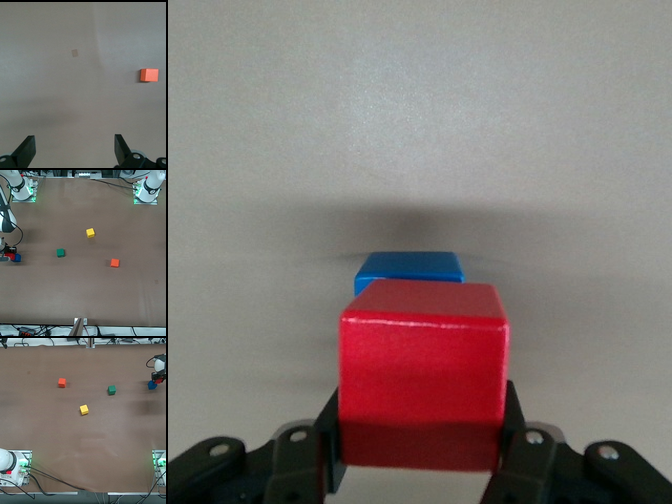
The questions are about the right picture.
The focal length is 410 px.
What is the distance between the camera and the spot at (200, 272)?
23.3 centimetres

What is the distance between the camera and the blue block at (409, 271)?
18.9 centimetres

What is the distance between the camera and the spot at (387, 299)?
13.9 centimetres

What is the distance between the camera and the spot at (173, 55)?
21.1 centimetres

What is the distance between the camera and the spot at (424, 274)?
18.6 centimetres

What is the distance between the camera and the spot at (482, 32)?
20.5 centimetres

